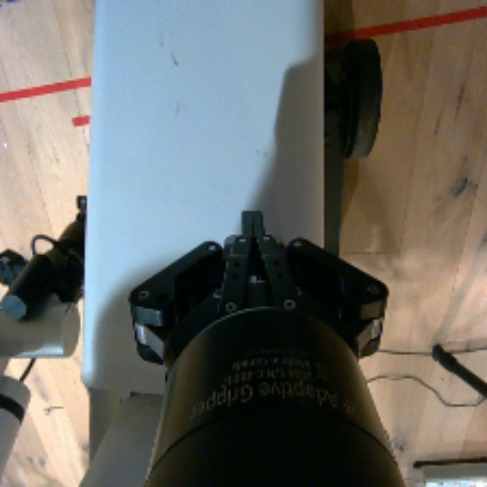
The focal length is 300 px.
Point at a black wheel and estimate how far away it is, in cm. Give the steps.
Position in the image: (361, 83)
Edge pixels: (346, 98), (381, 98)
Size in pixels = 381 - 346 = 35 px
Actual size ≈ 5.8 cm
Distance from the camera = focal length × actual size / size in pixels = 300 × 5.8 / 35 = 49.7 cm
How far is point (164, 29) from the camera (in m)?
0.232
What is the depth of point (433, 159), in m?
0.699
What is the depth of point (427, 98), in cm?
65.5
